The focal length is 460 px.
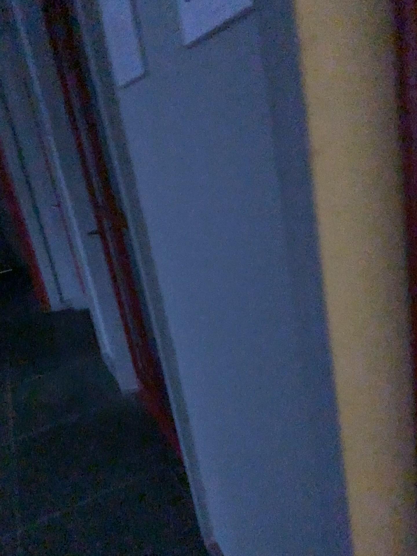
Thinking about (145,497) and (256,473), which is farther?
(145,497)

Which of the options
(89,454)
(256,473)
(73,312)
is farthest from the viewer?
(73,312)

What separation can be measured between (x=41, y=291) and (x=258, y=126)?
13.8 feet

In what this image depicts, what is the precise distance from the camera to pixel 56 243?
4.18m

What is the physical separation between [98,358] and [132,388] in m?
0.64

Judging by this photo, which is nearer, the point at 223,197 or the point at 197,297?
the point at 223,197

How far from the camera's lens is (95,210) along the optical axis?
7.34 ft

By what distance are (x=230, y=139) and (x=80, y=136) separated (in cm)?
153

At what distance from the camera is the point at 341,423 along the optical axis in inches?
21.7

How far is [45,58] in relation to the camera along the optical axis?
219 cm

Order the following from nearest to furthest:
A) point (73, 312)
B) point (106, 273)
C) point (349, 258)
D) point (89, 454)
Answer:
point (349, 258) < point (89, 454) < point (106, 273) < point (73, 312)

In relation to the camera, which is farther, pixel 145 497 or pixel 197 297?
pixel 145 497

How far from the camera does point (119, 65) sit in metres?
1.05

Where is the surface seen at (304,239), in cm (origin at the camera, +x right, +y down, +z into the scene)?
(10, -4, 50)

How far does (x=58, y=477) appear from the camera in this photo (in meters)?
2.10

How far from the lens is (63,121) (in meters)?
2.23

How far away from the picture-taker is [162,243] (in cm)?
114

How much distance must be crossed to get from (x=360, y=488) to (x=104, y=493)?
5.43 feet

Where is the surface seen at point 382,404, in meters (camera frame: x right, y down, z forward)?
(0.21, 0.16, 0.55)

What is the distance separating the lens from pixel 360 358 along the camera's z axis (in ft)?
1.73

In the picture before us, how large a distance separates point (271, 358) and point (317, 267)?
0.30m

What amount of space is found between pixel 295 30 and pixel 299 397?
19.2 inches

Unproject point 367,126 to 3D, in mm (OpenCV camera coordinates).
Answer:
(156, -143, 453)
